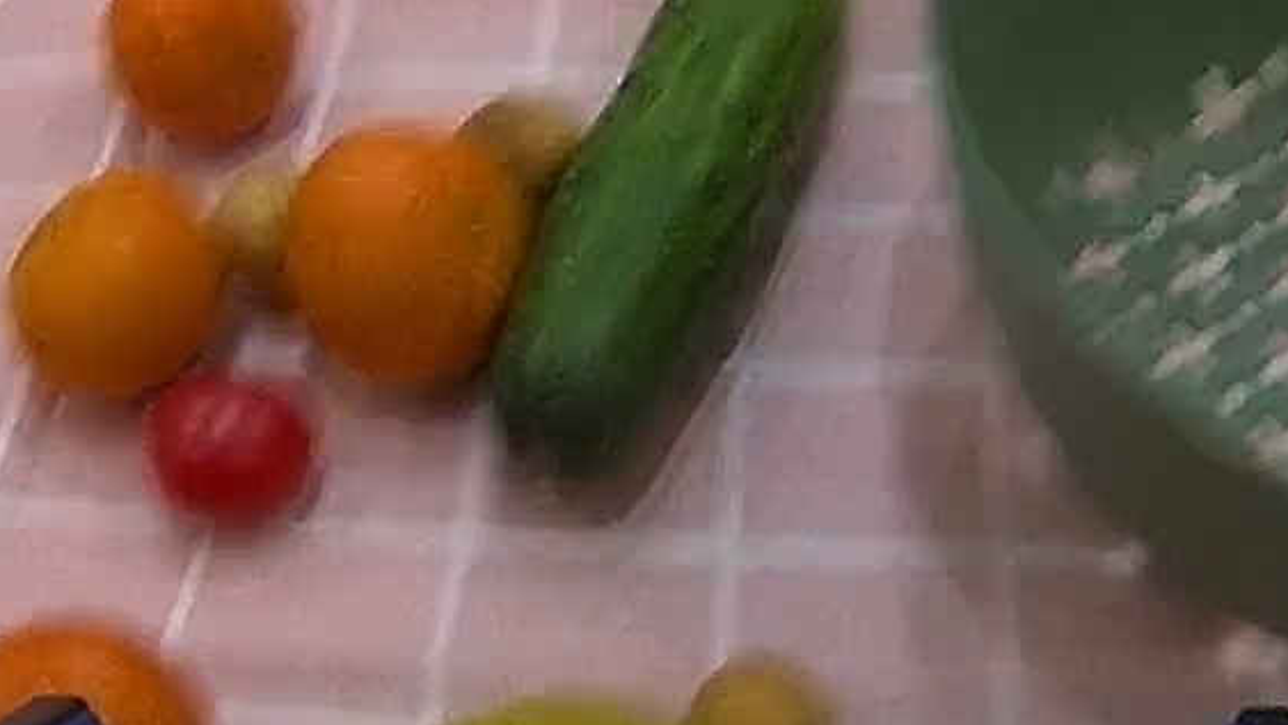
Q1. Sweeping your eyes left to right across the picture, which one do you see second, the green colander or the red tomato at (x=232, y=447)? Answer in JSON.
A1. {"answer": "the green colander"}

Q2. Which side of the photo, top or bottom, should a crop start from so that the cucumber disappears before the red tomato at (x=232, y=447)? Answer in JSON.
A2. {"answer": "top"}

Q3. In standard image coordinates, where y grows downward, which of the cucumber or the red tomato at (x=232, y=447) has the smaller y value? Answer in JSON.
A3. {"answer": "the cucumber"}

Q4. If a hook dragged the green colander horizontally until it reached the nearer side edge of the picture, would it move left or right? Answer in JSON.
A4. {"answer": "right"}

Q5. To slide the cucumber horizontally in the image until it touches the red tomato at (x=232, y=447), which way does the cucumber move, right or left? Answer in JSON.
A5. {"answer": "left"}

